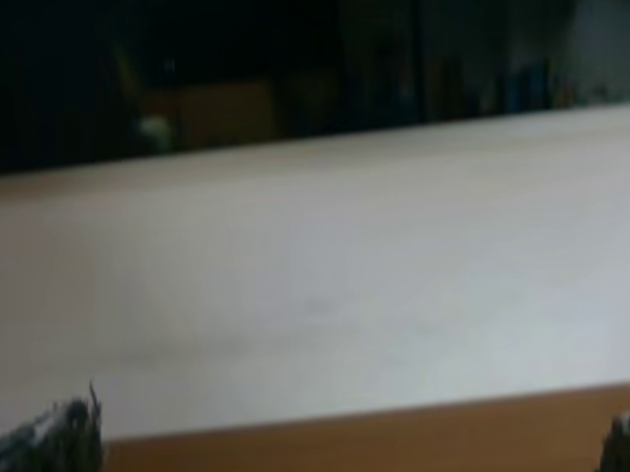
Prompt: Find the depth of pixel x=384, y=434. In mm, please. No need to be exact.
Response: 720 mm

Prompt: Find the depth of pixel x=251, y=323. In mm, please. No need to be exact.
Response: 740 mm

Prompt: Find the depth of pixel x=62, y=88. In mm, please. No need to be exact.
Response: 837 mm

